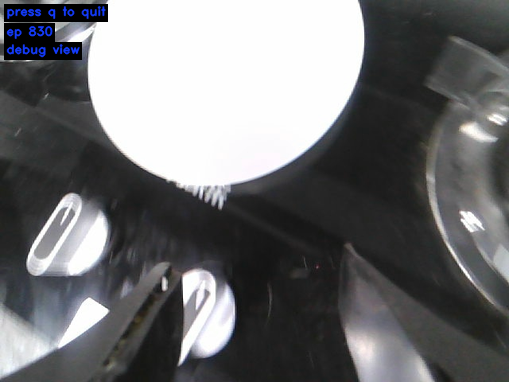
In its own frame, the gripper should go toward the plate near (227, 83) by 2.1 cm to the left and 4.0 cm up.
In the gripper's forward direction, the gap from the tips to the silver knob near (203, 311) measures 7.0 cm.
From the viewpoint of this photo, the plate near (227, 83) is 26.6 cm away.
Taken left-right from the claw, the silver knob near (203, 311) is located 2.9 cm to the left.
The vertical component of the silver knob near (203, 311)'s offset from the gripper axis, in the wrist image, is 6.5 cm down.
